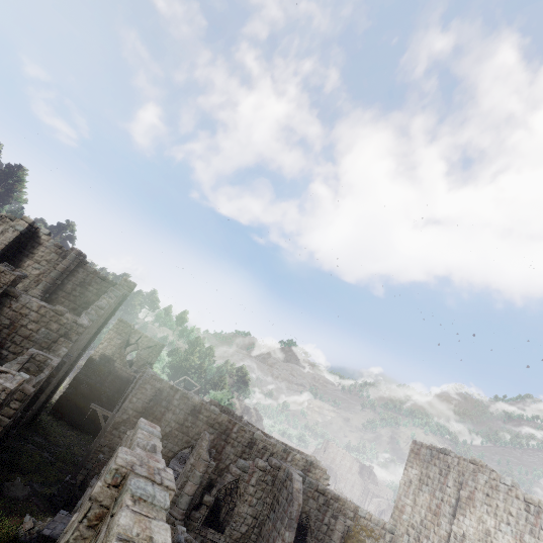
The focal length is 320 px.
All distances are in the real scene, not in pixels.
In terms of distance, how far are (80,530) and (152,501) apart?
1.66 meters

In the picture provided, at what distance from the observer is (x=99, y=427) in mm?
32487

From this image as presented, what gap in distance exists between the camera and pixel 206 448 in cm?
1929

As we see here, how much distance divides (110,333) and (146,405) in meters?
15.5

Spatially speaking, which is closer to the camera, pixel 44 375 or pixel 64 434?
pixel 44 375

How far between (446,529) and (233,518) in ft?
43.4

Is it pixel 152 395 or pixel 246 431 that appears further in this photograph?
pixel 246 431

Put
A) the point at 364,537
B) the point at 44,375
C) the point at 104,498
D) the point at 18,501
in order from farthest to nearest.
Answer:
the point at 364,537 → the point at 18,501 → the point at 44,375 → the point at 104,498

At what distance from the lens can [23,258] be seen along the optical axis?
2672 cm

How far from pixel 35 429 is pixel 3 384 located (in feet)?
62.3

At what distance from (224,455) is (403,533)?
527 inches

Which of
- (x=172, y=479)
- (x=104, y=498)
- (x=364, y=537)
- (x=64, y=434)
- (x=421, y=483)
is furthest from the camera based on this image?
(x=64, y=434)

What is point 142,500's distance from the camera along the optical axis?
5129 mm

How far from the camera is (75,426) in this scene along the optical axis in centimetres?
3136

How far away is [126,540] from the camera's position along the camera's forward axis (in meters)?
3.94

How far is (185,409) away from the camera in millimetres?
23177

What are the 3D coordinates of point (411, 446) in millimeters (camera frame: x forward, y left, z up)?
(25346, -10894, -13705)

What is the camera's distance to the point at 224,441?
77.7 feet

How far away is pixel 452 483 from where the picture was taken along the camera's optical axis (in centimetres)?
2136

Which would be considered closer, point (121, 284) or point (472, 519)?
point (472, 519)

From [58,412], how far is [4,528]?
21198mm

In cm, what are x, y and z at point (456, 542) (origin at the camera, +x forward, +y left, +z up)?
(1888, -1075, -1578)

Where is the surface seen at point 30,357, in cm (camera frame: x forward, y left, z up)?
(1441, 1073, -385)
